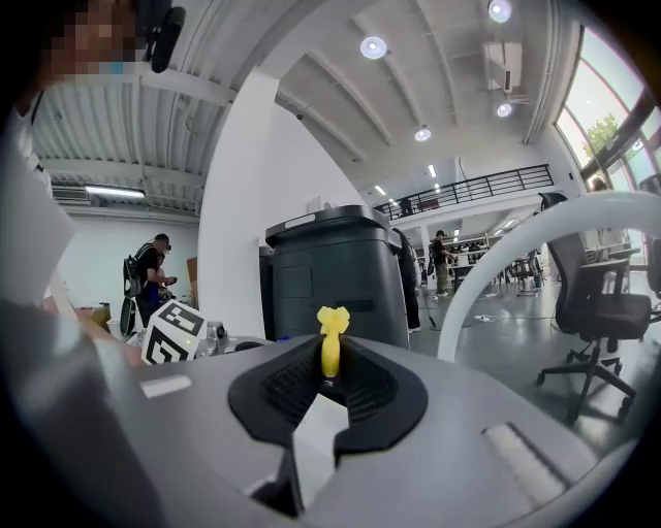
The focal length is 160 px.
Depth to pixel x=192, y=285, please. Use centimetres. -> 124 cm
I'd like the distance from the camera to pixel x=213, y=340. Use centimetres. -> 16 cm
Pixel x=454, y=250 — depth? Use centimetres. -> 423 cm
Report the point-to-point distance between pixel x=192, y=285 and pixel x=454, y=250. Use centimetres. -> 609 cm
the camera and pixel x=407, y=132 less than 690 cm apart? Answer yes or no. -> yes
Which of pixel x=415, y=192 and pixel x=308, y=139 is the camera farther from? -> pixel x=415, y=192
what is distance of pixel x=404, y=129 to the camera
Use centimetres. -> 395 cm
